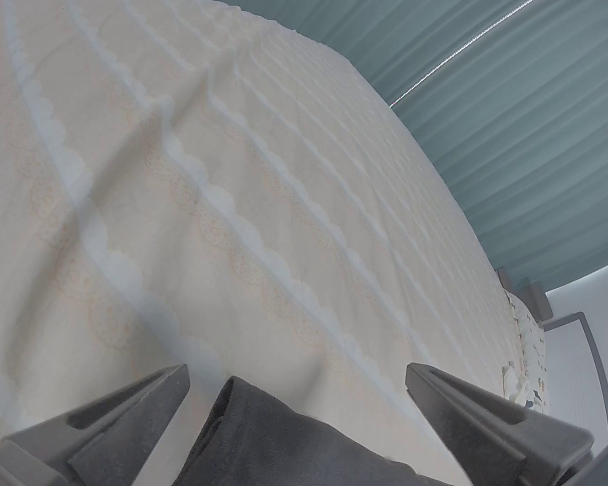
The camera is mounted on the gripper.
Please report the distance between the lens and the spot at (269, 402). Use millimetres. Roughly 103mm.
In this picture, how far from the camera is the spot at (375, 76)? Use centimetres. Roughly 115.3cm.
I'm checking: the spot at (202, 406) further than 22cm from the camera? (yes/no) No.
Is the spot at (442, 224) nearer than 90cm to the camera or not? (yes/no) Yes.
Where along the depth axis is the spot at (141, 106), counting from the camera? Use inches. Roughly 5.3in.
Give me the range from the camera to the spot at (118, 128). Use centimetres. Roughly 11.4cm.
